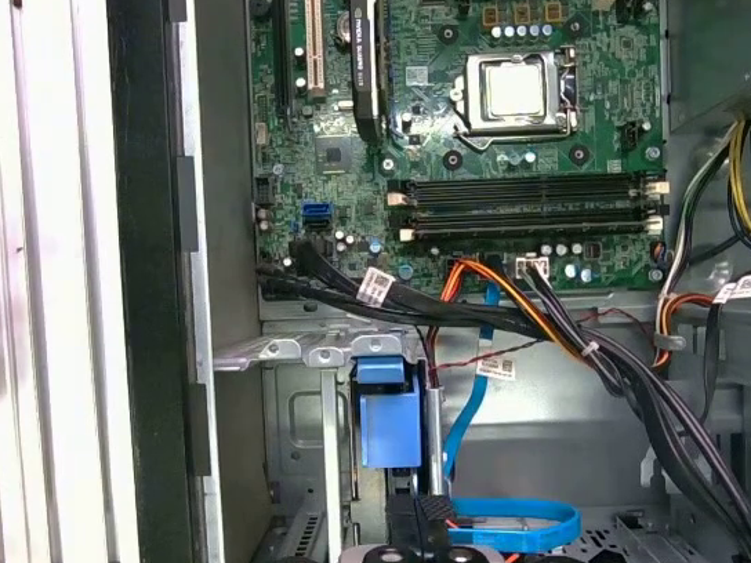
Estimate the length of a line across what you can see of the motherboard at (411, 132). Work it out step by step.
Physical size ≈ 24.4 cm
Opposite edges: (254, 132), (661, 132)
Apparent size = 661 − 254 = 407 px
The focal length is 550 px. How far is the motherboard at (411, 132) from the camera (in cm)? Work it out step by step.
Depth = focal length × physical size ÷ apparent size = 550 × 24.4 ÷ 407 = 33.0 cm
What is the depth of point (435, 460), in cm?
20.6
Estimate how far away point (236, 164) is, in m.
0.301
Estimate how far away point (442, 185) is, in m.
0.324
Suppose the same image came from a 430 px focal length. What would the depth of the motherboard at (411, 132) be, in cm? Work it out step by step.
Depth = focal length × physical size ÷ apparent size = 430 × 24.4 ÷ 407 = 25.8 cm
